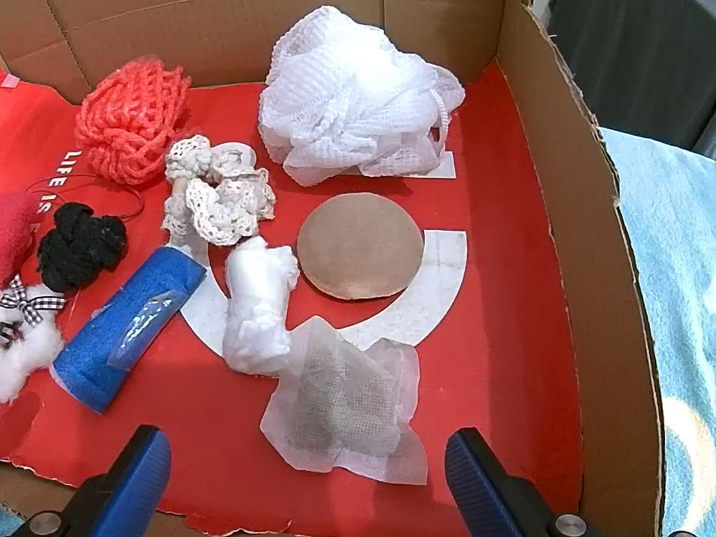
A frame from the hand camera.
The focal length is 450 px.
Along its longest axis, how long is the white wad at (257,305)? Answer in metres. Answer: 0.051 metres
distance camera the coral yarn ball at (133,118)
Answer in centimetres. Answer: 19.2 centimetres
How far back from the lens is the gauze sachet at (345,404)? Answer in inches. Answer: 5.8 inches
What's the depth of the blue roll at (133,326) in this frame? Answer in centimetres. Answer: 16.8 centimetres
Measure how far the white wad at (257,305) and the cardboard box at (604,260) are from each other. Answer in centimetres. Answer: 11.8 centimetres
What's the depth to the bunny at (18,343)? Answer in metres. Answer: 0.174 metres
